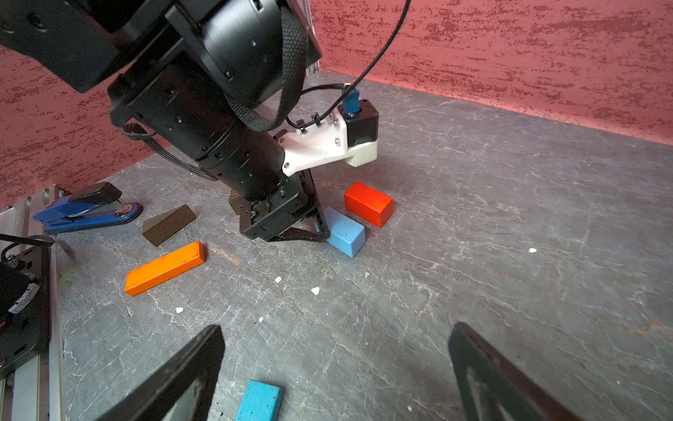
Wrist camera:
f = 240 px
Question: How far ahead along the tool axis is the light blue block at pixel (347, 239) from the TCP? (in inches) Roughly is fine. Answer in JSON.
Answer: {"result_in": 6}

Question: How should I move, left or right, to get my gripper in line with the red block at pixel (368, 202)? Answer in JSON.
Answer: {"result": "right"}

Question: Gripper needs to go left or right to reach the light blue block at pixel (347, 239)? Answer in JSON.
Answer: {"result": "right"}

